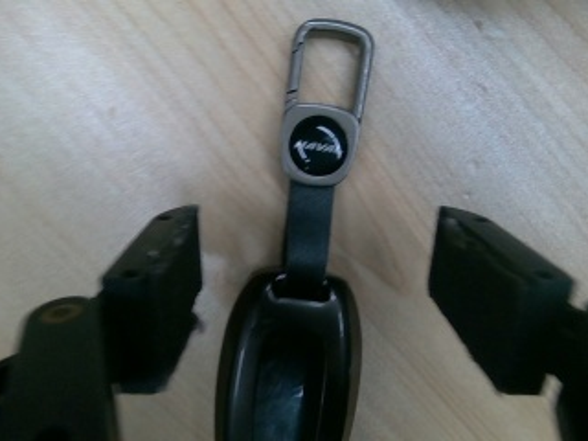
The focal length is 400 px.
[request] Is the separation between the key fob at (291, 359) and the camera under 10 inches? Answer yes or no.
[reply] Yes
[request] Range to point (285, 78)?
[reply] Roughly 4.4 inches
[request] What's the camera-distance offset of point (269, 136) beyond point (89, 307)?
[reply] Roughly 1.9 inches
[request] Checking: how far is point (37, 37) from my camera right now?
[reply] Roughly 4.2 inches
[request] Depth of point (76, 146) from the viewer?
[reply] Roughly 4.4 inches
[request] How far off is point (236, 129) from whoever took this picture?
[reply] Roughly 4.4 inches
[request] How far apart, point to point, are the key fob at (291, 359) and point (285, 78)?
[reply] Roughly 3.0 inches
